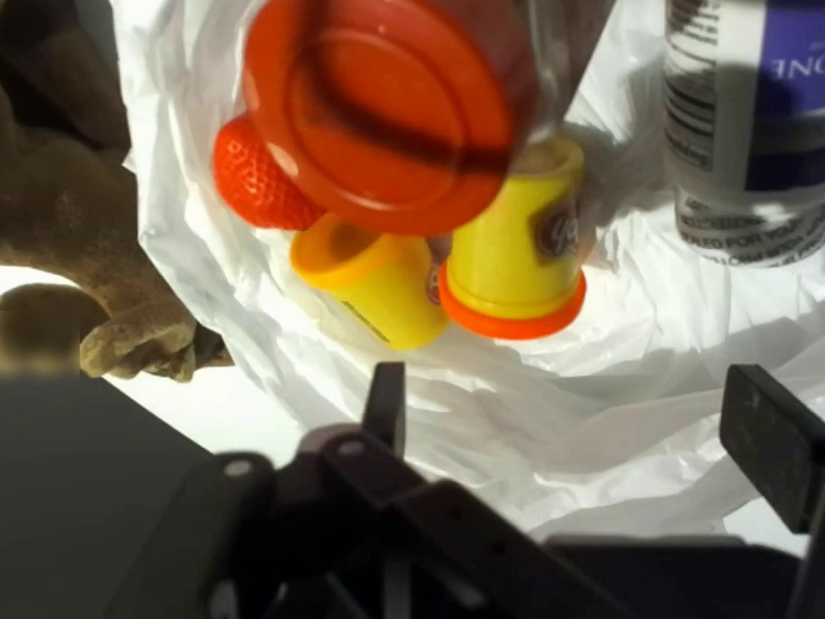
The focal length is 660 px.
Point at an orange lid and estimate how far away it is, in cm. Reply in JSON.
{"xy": [391, 75], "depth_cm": 9.1}
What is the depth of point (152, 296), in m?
0.284
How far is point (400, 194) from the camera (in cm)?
10.6
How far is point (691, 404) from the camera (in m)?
0.231
